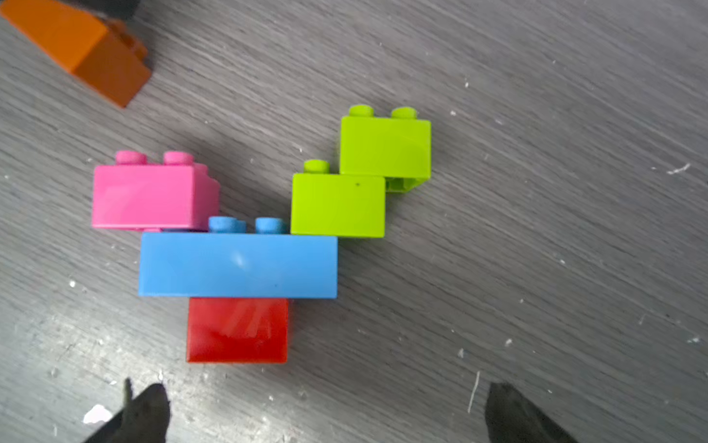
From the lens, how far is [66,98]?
131 mm

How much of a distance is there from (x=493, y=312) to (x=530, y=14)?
12.6cm

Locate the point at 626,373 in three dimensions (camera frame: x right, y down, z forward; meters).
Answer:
(0.115, 0.060, 0.145)

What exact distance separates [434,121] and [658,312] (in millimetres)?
123

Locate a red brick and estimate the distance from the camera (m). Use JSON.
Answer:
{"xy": [238, 329], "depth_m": 0.104}

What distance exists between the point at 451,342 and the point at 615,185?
0.098 metres

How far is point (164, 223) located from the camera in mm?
103

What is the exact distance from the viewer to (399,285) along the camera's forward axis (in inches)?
5.46

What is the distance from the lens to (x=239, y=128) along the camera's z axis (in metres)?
0.136

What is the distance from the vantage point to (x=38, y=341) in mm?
126

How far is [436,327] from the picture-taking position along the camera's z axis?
13.9cm

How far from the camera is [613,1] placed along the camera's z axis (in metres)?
0.154

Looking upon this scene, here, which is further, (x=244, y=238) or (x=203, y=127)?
(x=203, y=127)

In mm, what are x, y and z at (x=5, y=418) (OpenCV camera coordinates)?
(-136, 71, 123)

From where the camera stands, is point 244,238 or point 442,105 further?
point 442,105

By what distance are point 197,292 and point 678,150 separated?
208mm

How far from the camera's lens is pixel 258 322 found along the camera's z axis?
10.5cm
